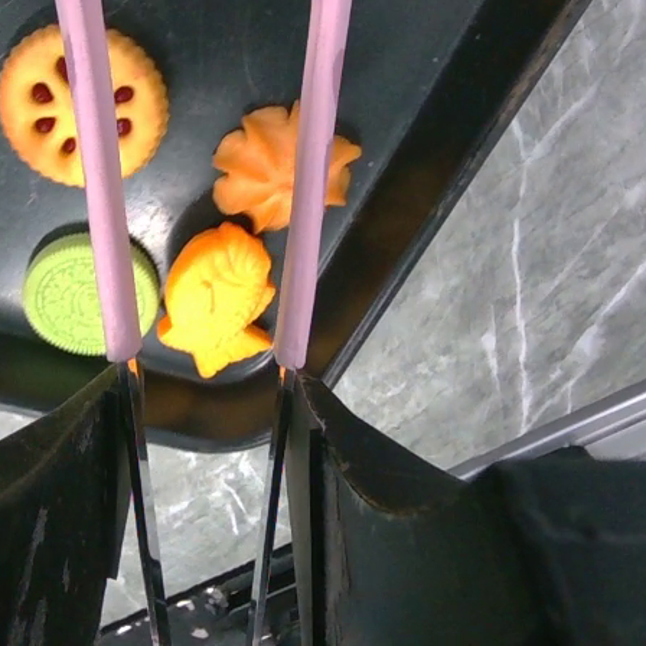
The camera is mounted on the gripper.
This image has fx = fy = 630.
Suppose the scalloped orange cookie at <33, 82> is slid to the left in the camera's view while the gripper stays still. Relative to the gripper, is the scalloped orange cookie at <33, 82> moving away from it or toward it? away from it
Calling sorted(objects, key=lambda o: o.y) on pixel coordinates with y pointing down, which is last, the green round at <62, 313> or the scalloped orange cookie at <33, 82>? the green round
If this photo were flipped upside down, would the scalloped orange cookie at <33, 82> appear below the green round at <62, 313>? yes
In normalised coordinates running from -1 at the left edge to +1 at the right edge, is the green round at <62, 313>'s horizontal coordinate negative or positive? negative
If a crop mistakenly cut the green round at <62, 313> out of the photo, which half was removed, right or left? left
